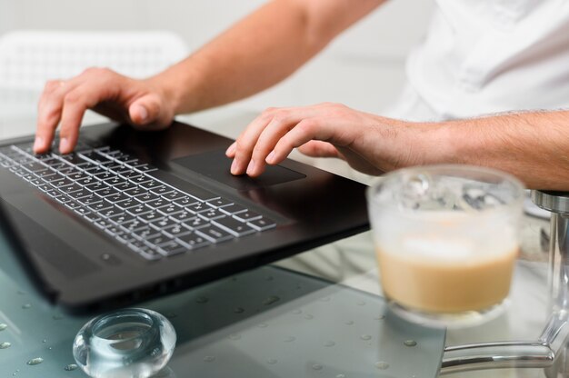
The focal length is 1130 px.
The estimated depth of the keyboard key at (234, 226) from the camera is 0.841 m.
